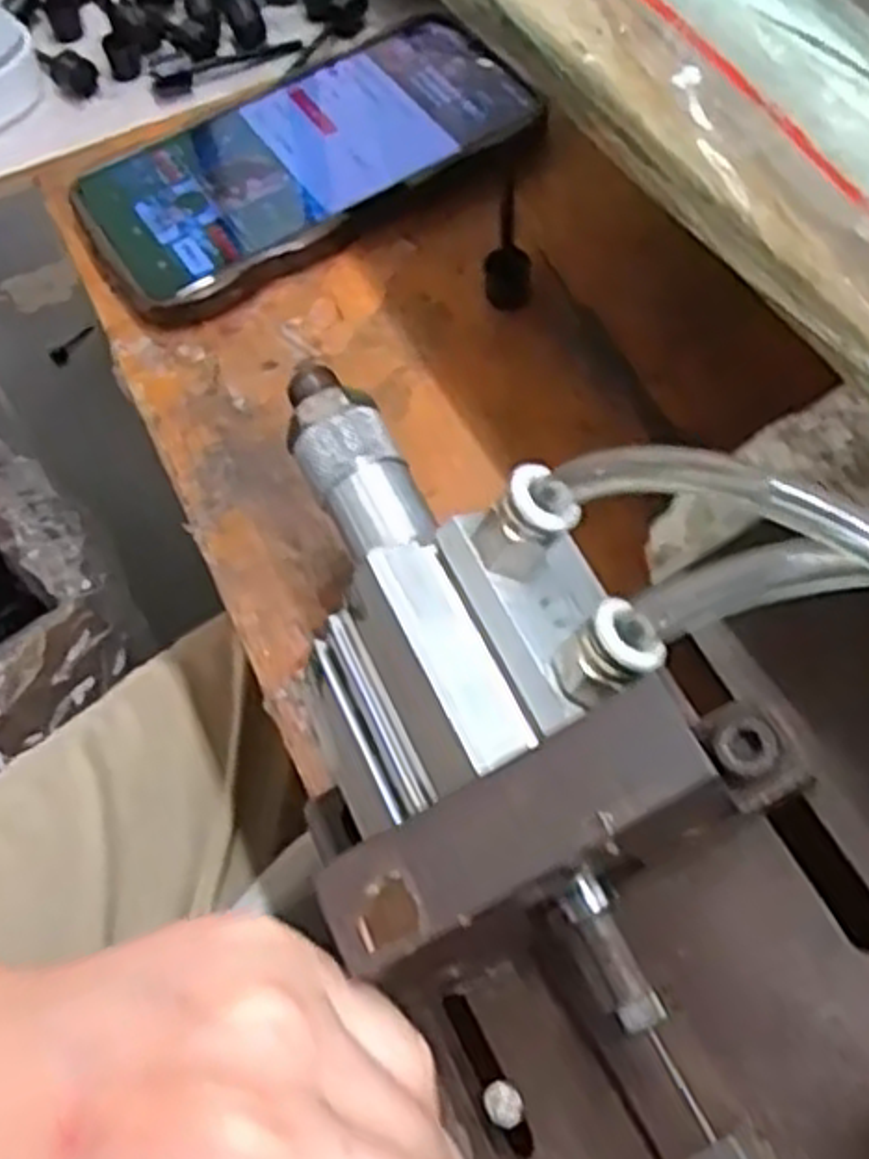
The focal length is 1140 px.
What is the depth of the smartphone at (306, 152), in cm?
41.4
